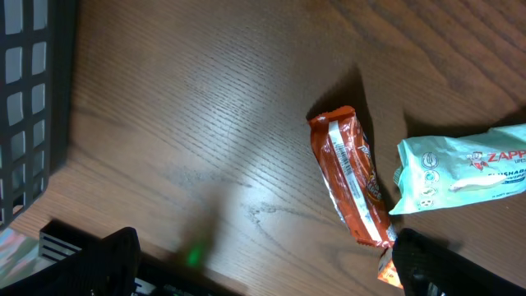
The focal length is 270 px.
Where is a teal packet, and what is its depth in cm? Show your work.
Position in the image: (464, 171)
Edges: (454, 138), (462, 205)
Apparent size = √((462 − 454)² + (205 − 138)²) = 67 px
True size ≈ 5.8 cm
Depth = focal length × true size / apparent size = 270 × 5.8 / 67 = 23.4 cm
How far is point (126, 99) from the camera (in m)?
0.275
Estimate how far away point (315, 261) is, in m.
0.344
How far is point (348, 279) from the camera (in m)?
0.350
